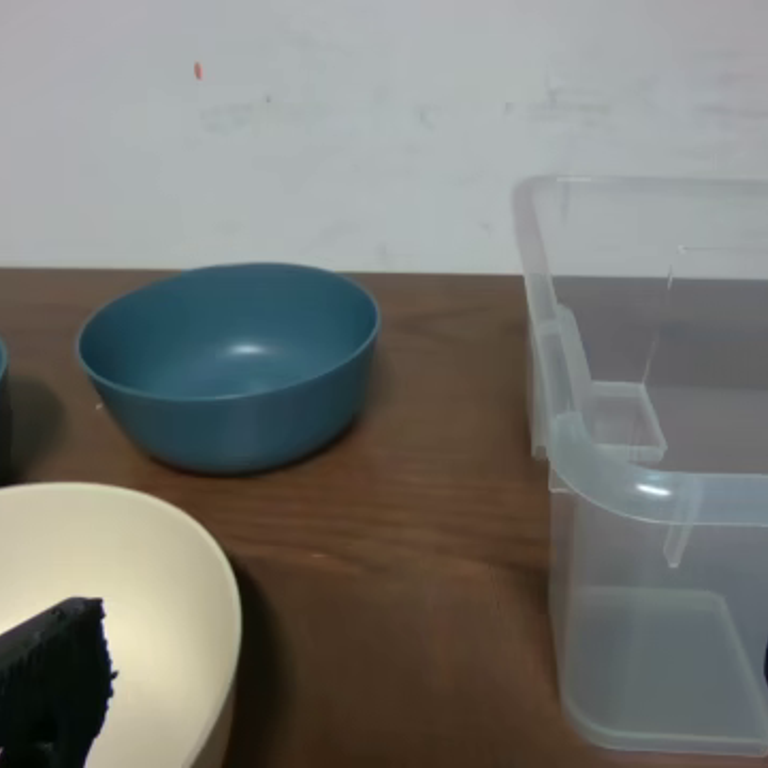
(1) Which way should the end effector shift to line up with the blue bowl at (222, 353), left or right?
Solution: left
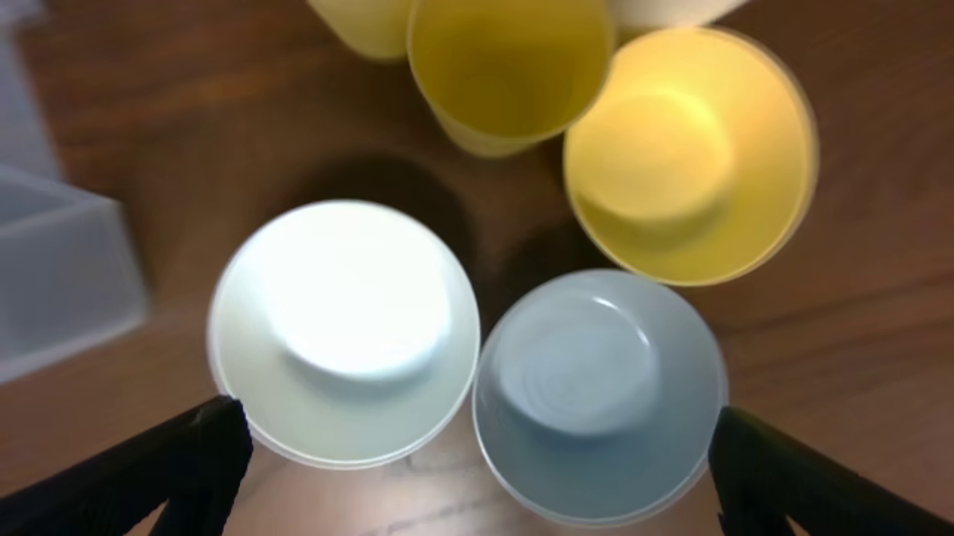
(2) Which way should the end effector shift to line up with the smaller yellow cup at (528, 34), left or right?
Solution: right
